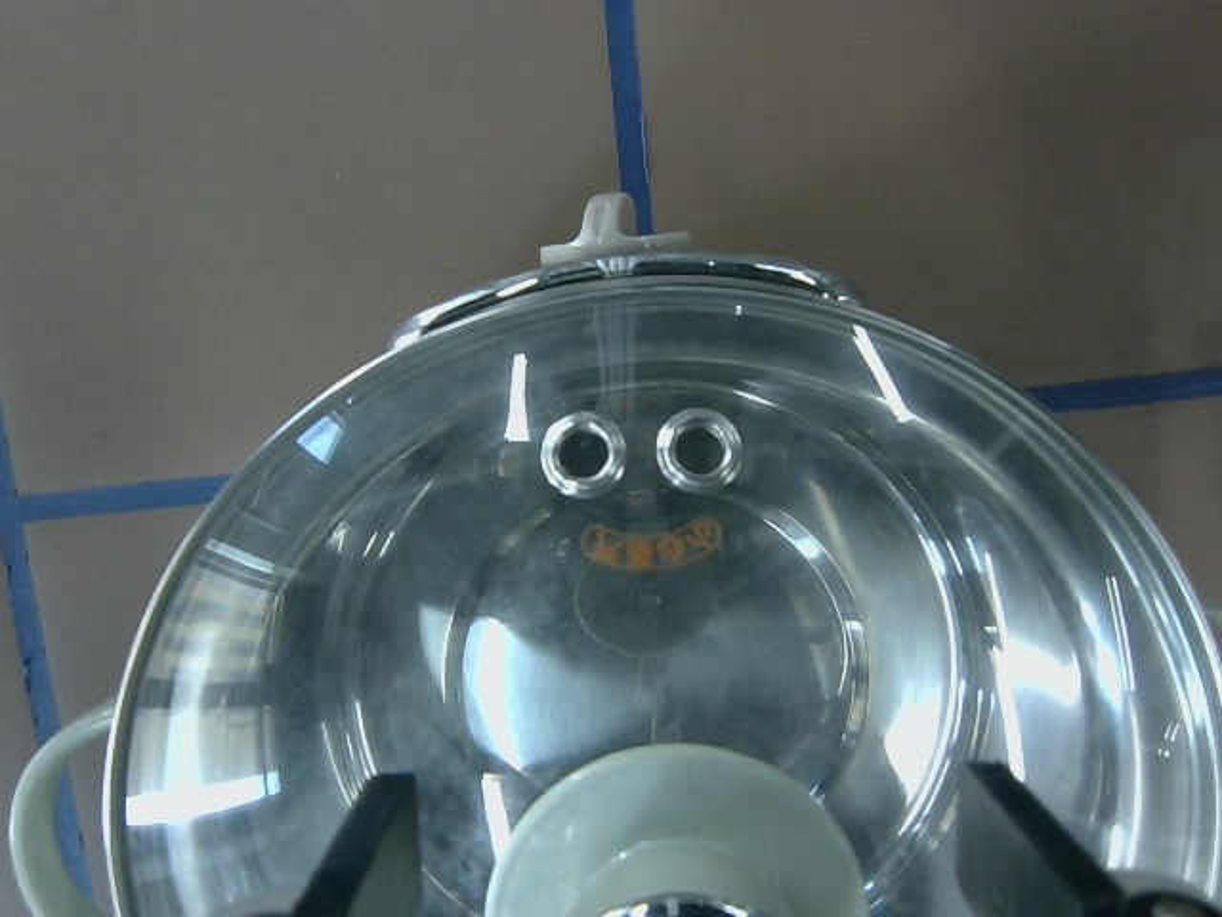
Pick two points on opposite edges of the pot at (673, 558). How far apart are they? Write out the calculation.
Actual size ~ 20.3 cm
Opposite edges: (178, 555), (1171, 555)
Apparent size = 1171 - 178 = 993 px
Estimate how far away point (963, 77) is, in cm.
29.7
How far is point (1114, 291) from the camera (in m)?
0.305
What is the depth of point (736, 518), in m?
0.273
